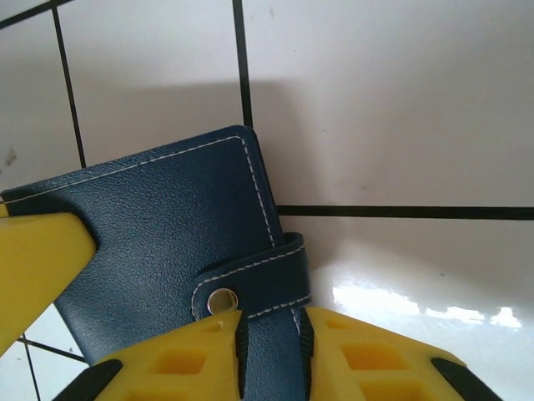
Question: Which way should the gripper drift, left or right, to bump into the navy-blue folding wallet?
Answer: left

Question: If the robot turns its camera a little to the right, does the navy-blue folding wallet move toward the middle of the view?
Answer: no

